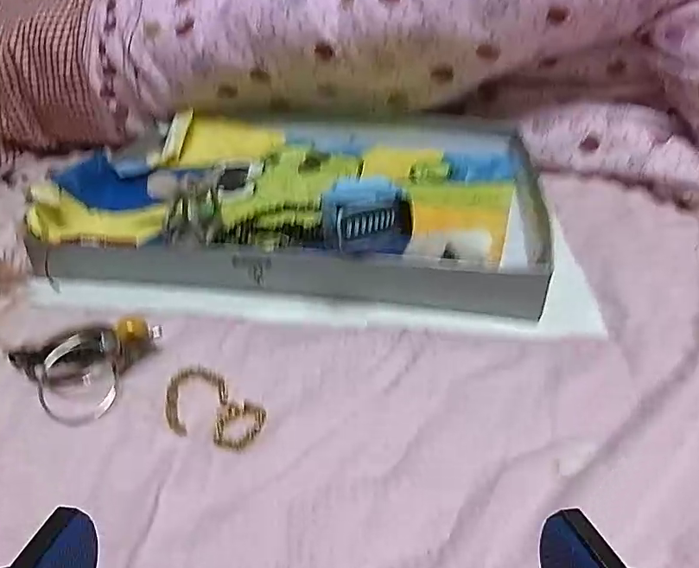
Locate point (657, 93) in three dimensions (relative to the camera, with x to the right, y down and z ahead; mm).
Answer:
(297, -194, 430)

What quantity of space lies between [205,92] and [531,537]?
18.37 inches

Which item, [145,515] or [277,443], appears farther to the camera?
[277,443]

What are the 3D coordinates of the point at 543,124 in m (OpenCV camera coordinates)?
(0.184, -0.155, 0.466)

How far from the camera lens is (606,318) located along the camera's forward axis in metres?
0.282

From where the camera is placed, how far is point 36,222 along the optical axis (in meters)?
0.338

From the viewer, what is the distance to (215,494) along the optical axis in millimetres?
194

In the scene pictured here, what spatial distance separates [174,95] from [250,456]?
1.308 feet

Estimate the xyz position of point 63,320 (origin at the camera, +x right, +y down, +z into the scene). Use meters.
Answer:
(-0.178, 0.018, 0.297)

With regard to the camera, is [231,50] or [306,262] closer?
[306,262]

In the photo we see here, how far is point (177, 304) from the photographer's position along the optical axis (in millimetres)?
308

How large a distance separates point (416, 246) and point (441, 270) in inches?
0.74

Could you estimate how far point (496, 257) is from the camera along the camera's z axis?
1.119ft

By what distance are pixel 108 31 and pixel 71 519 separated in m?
0.518

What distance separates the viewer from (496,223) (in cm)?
37.8

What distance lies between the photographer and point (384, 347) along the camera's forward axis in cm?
26.9

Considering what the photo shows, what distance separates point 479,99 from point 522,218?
177 mm

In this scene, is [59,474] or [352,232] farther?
[352,232]

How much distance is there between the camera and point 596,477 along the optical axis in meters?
0.189

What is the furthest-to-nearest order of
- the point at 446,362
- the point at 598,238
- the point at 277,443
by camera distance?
the point at 598,238
the point at 446,362
the point at 277,443

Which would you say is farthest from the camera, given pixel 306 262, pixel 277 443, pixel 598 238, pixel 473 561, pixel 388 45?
pixel 388 45

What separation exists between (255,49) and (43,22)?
268 millimetres

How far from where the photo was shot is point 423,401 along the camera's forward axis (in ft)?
0.770
